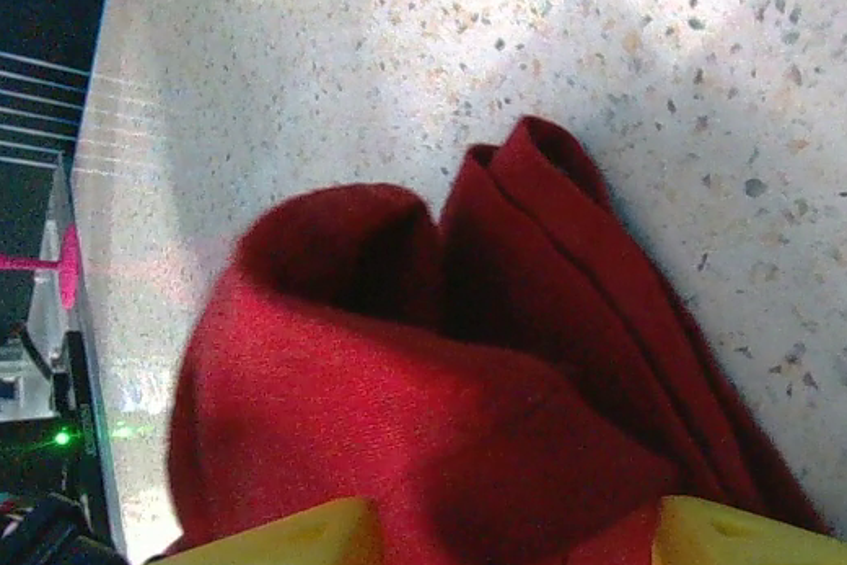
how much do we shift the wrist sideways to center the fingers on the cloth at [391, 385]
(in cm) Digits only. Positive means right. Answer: -1.8
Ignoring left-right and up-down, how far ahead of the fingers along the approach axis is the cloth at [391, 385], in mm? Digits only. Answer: 10
